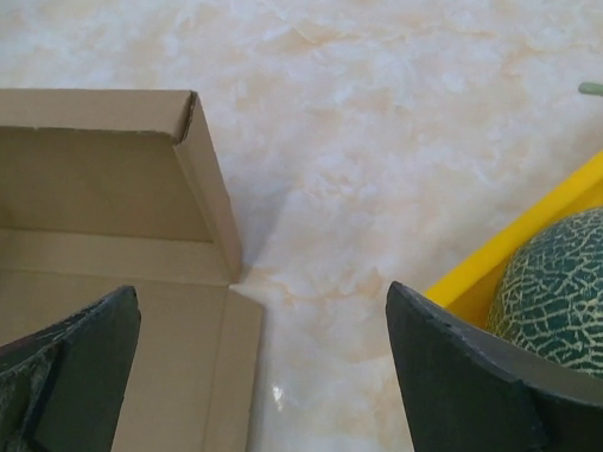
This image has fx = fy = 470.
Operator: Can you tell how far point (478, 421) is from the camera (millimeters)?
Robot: ~87 millimeters.
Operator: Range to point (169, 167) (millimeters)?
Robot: ~234 millimeters.
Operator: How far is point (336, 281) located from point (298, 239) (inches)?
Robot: ~1.5 inches.
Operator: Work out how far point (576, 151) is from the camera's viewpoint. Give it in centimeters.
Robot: ~32.2 centimeters.
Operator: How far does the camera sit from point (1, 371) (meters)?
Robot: ~0.076 meters.
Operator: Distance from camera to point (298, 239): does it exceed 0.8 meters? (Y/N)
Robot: N.
